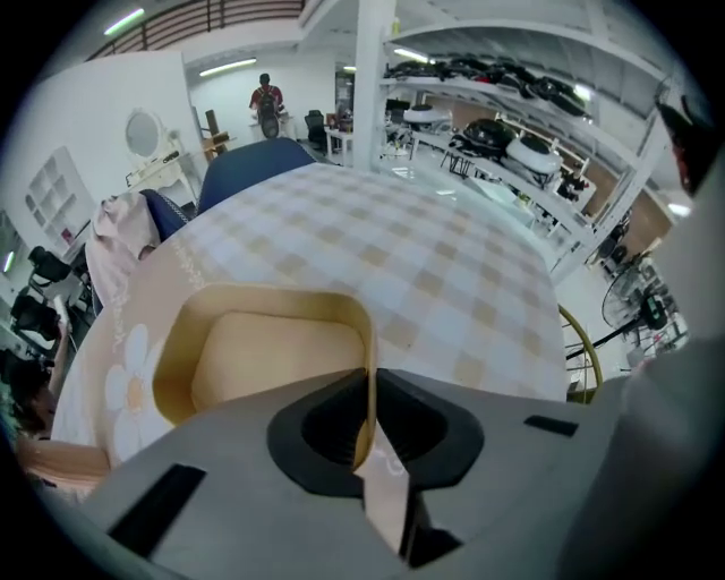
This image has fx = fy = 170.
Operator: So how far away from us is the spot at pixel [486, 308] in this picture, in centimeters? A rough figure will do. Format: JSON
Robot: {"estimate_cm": 16}
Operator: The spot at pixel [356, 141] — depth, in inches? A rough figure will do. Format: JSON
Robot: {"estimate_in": 60}
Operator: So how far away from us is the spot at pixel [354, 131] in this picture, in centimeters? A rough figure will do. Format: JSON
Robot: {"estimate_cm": 144}
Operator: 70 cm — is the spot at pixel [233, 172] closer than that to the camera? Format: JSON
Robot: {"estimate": true}
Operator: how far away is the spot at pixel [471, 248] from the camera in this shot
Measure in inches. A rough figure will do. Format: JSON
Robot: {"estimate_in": 8}
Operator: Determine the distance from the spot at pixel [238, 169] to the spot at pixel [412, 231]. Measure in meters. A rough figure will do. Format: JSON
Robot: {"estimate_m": 0.48}
